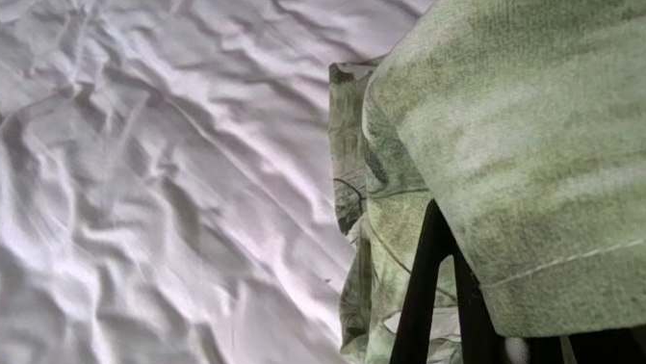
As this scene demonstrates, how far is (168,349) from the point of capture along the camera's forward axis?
1.509ft

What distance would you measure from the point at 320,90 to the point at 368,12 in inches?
3.44

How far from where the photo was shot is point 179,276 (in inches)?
19.08

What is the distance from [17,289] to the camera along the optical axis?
1.694 feet

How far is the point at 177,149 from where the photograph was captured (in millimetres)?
544

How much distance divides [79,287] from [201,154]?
0.136 meters

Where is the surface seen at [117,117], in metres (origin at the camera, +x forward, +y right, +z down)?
(0.578, -0.171, -0.054)

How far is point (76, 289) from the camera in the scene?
50.2 cm

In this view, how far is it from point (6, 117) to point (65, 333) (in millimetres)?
225

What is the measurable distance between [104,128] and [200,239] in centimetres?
14.8

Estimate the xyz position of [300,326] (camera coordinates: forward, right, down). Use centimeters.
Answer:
(44.1, -1.5, 10.2)

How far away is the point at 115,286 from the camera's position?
1.621 feet

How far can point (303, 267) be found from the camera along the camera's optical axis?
1.524ft

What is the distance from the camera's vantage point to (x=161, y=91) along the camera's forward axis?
58.4 cm

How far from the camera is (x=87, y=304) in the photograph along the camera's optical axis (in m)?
0.493

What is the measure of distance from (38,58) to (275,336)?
374 millimetres

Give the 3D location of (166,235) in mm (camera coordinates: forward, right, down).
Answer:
(503, -117, 42)

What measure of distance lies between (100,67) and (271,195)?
226 mm
